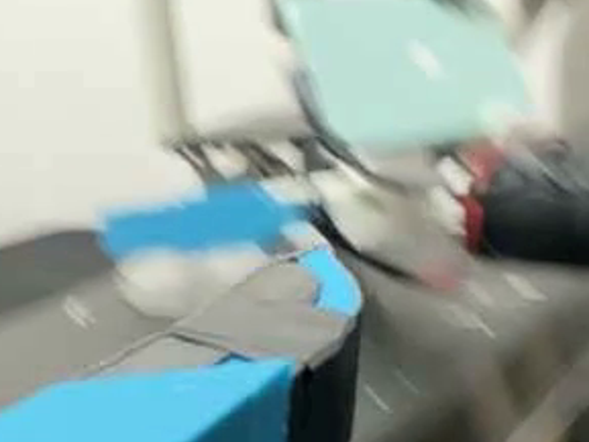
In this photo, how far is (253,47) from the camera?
1.05 metres

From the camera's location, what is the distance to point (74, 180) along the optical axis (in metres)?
1.27

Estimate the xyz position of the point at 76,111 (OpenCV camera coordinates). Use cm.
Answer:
(-30.3, -15.3, 123.7)

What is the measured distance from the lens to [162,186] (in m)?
1.19

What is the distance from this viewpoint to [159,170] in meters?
1.18

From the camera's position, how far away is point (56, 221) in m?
1.32

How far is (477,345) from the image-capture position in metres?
0.39

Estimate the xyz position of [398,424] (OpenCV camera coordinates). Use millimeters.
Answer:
(36, 71, 332)

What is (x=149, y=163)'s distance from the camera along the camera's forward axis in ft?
3.89

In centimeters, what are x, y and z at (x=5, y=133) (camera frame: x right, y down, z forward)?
(-42.0, -12.7, 128.3)

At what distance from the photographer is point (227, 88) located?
108.2cm

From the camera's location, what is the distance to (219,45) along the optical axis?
3.520ft
